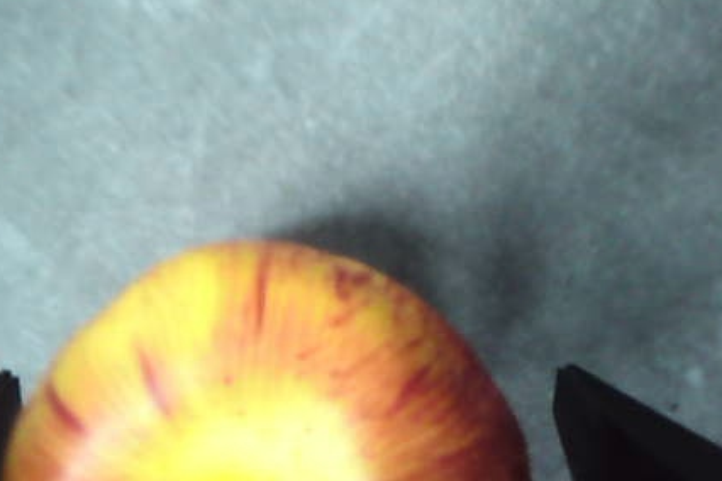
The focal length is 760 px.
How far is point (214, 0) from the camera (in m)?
0.157
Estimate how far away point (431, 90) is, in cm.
15.1
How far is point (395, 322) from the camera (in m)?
0.092
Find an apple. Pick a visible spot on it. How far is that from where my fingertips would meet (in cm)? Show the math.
Where the fingertips would meet: pixel (294, 392), depth: about 12.3 cm
Apple: pixel (268, 439), depth: about 8.6 cm
Ahead = object depth - fingertip depth = 8.6 - 12.3 = -3.7 cm
Right of the fingertips: about -0.3 cm
Down from the fingertips: about -0.4 cm
Total distance = sqrt(ahead^2 + right^2 + down^2) = sqrt((-3.7)^2 + (-0.3)^2 + (-0.4)^2) = 3.7 cm
